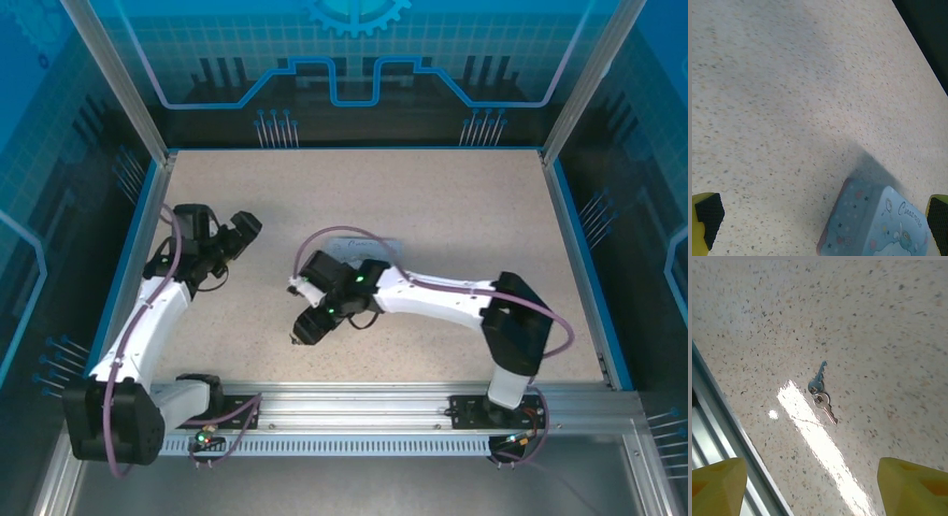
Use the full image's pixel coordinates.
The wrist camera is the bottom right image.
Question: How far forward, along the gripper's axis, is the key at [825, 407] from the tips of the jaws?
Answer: 9.1 centimetres

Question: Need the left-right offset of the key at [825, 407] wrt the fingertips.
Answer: Right: 1.3 centimetres

